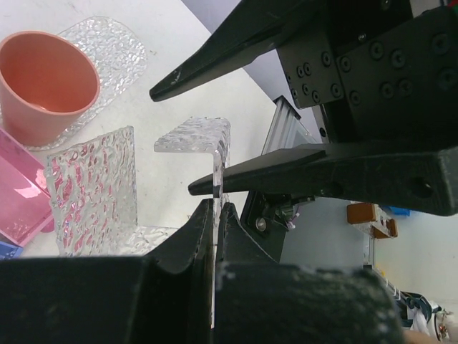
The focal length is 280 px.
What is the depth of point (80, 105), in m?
0.320
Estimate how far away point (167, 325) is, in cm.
4.9
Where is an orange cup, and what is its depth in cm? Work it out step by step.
Pixel: (50, 84)
Opposite edges: (50, 34), (50, 142)
Size in pixels = 142 - 34 = 108 px
True size ≈ 12.5 cm
Depth = focal length × true size / size in pixels = 280 × 12.5 / 108 = 32.4 cm
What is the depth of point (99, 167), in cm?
16.6
